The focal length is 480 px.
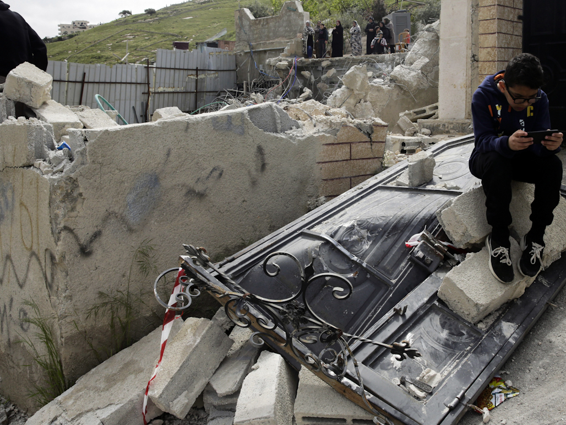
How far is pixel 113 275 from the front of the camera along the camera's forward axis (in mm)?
3096

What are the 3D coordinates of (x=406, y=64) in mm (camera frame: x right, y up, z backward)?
(2742, 3284, -10777)

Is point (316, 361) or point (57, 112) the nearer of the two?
point (316, 361)

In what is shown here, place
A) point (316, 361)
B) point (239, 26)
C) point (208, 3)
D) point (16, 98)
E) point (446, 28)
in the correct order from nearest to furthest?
1. point (316, 361)
2. point (16, 98)
3. point (446, 28)
4. point (239, 26)
5. point (208, 3)

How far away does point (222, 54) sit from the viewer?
15309 mm

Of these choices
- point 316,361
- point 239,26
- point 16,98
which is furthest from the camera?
point 239,26

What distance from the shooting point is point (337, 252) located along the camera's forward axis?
292 cm

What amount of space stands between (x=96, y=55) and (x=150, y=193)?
47.8 meters

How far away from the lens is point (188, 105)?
13.6 m

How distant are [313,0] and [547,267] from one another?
31.6m

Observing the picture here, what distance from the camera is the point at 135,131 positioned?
3.06 metres

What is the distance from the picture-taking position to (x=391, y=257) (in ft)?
9.52

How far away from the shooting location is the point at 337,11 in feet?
107

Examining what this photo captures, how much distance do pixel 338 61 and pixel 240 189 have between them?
10.6 m

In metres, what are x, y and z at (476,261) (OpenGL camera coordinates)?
(1.02, -0.26, -2.53)

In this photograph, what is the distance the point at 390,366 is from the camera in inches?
88.6

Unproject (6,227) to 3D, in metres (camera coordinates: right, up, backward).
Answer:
(-1.96, -0.11, -3.45)

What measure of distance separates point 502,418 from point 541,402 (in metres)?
0.18

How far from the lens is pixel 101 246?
3.03 m

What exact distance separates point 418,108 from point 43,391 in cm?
878

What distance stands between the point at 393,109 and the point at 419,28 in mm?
10871

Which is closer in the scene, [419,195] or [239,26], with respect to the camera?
[419,195]

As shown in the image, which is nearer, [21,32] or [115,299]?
[115,299]
